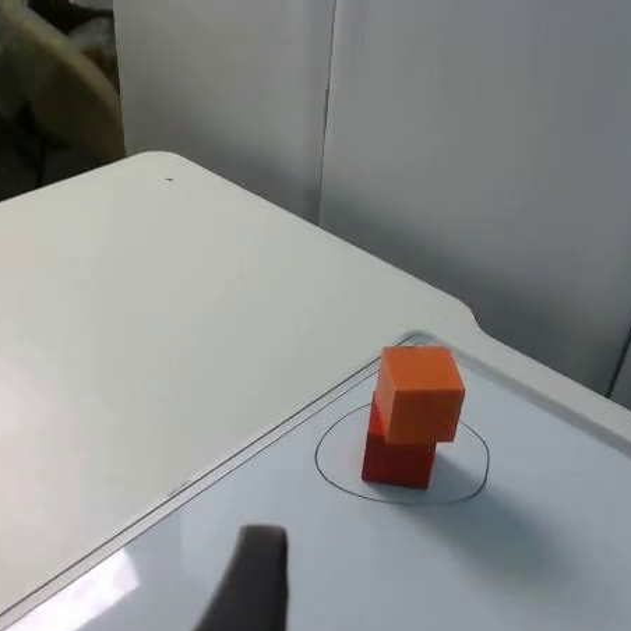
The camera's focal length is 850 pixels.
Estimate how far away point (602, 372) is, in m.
0.811
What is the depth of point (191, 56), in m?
1.077
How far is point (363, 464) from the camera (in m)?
0.633
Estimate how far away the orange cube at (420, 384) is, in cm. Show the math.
Physical span ≈ 6.8 cm
Opposite edges: (420, 346), (420, 443)
Span in the image = 443 - 346 = 97 px
Distance from the camera = focal length * physical span / span in the image = 850 * 6.8 / 97 = 59.6 cm
